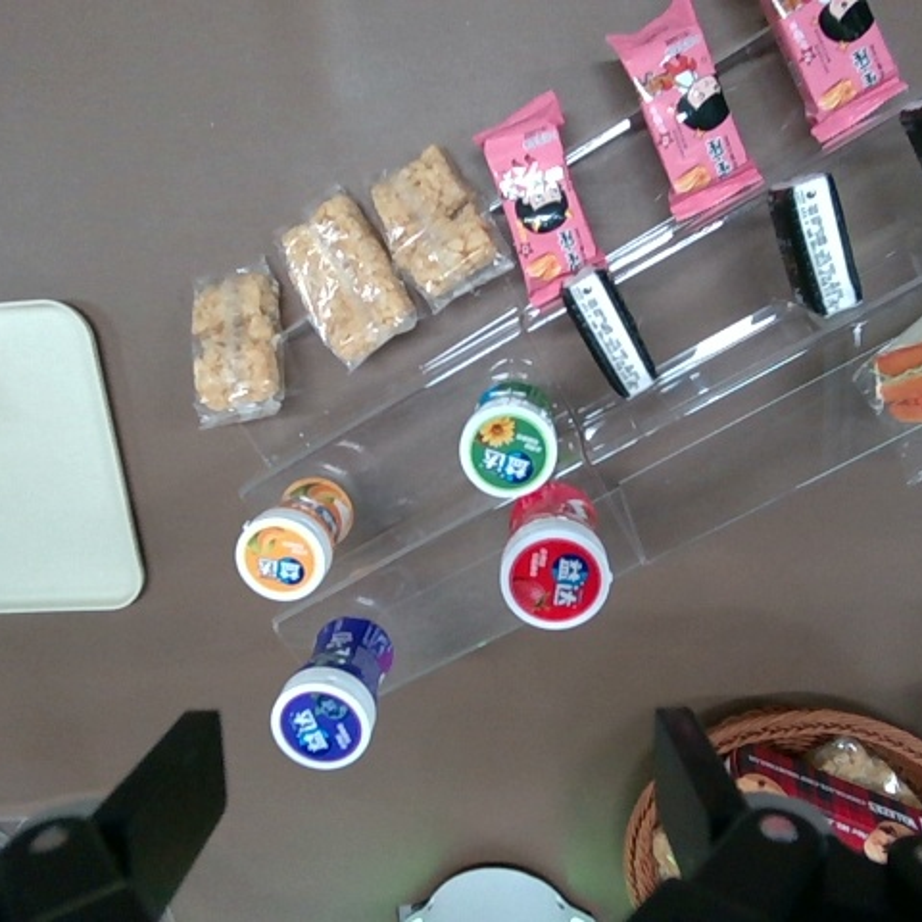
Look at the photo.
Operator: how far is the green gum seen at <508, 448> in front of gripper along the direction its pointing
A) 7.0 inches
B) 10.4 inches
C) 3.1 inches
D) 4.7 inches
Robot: B)
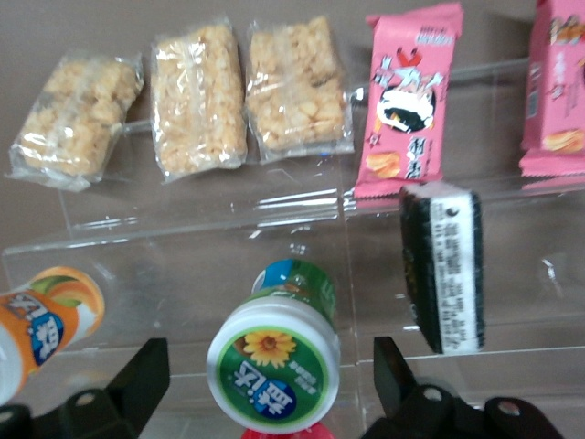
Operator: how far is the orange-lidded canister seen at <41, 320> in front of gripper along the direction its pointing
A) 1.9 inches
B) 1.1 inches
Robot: B)
